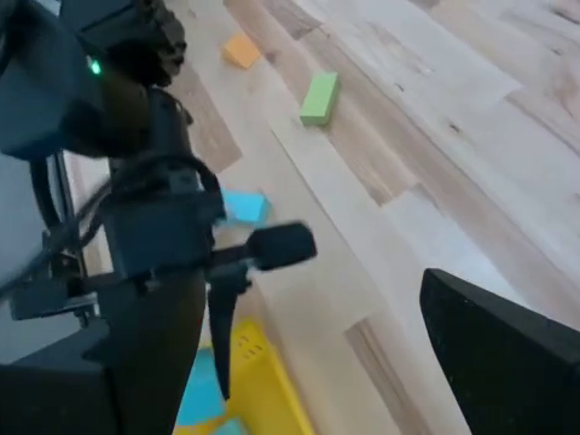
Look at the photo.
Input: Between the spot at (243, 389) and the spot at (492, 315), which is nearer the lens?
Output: The spot at (492, 315)
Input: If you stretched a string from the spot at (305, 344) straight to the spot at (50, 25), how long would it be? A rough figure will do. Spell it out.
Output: Two hundred eighty-five millimetres
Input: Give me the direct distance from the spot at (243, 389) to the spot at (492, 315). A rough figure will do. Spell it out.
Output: Two hundred ninety-eight millimetres
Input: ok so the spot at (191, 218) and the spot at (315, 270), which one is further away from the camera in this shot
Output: The spot at (315, 270)
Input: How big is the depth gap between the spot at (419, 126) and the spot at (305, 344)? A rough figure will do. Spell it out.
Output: Fifty-four millimetres
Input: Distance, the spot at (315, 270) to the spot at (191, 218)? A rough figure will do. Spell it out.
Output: One hundred eighty-six millimetres
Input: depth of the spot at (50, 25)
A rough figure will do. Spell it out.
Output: One hundred eighty-three millimetres
